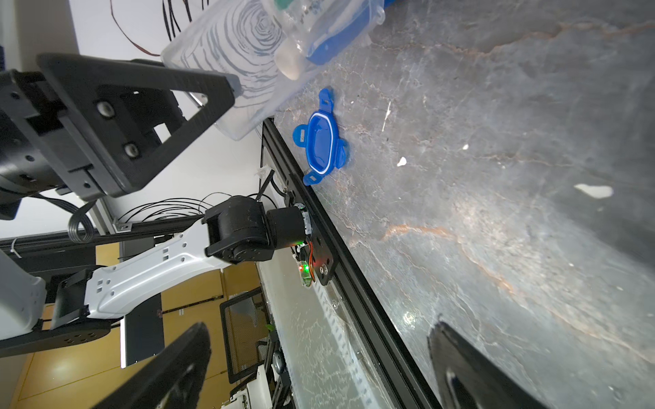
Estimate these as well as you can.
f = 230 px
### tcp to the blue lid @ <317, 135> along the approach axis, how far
281 mm forward.

